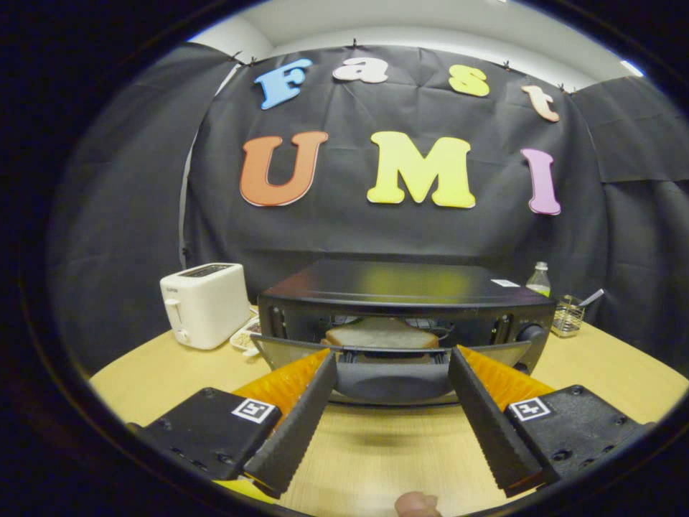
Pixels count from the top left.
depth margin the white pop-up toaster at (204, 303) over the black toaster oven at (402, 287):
12.9 cm
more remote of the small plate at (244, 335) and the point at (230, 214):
The point at (230, 214)
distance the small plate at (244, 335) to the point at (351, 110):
84.6 cm
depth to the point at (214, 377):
31.3 cm
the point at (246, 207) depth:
70.6 cm
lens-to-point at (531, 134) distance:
59.2 cm
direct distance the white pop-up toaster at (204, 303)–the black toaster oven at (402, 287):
36.1 cm
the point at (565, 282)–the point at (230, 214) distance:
122.7 cm
